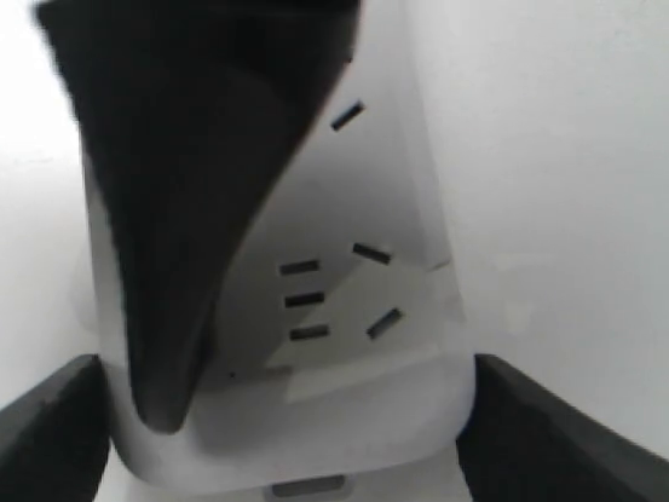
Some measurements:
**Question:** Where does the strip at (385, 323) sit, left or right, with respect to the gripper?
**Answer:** Right.

